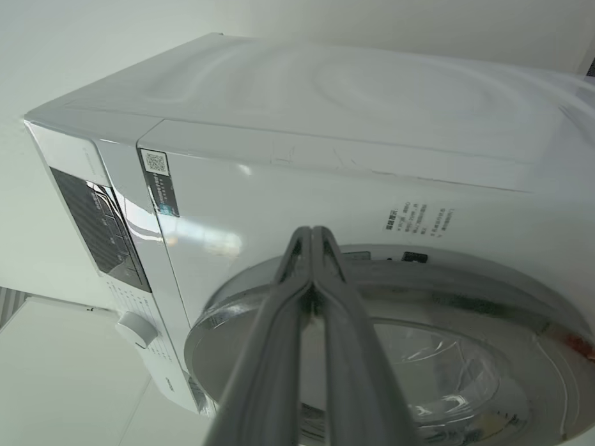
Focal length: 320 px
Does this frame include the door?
Yes.

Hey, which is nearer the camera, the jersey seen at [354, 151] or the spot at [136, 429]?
No jersey in this image.

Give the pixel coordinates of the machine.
[298, 183]

